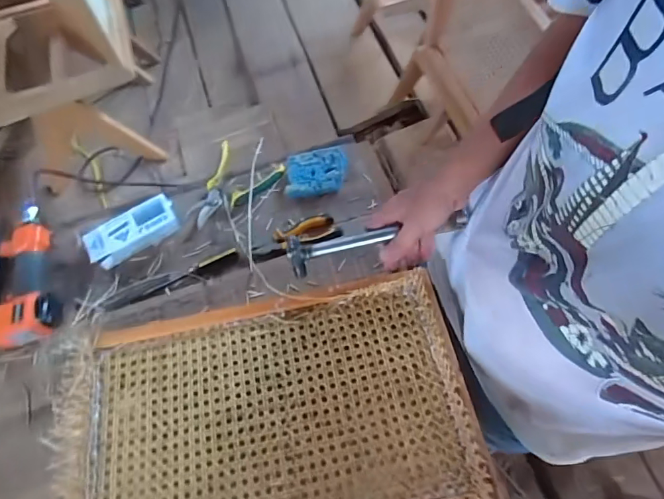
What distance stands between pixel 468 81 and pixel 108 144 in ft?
4.385

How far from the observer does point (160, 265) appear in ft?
2.505

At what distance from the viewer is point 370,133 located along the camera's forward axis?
1.791 meters

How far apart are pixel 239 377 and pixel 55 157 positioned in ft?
5.126

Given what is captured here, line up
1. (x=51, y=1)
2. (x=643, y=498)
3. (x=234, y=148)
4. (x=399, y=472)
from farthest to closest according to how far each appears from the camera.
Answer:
(x=234, y=148) > (x=51, y=1) > (x=643, y=498) > (x=399, y=472)

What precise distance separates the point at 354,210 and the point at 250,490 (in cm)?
47.0

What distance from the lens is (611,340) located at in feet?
0.952

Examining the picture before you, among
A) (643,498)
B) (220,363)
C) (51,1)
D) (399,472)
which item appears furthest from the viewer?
(51,1)

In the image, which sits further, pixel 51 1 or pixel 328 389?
pixel 51 1

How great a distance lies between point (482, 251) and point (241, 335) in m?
0.340

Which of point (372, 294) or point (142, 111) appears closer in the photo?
point (372, 294)

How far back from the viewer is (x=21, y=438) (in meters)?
0.654

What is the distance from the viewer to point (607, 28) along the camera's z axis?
22.8cm

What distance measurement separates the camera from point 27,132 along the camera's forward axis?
1.590 metres

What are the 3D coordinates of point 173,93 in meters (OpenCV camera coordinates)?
(-0.688, -0.676, 1.904)

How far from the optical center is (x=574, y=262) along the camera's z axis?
0.300 m

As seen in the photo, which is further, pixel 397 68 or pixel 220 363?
pixel 397 68

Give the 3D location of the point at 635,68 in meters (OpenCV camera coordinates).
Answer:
(0.144, -0.086, 0.208)

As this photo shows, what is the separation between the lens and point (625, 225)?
0.801 feet

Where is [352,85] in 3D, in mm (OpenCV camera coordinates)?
(85, -689, 1846)

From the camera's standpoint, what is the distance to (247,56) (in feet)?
6.373

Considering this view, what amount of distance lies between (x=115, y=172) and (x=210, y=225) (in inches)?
48.17

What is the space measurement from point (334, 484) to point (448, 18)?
1.195 metres
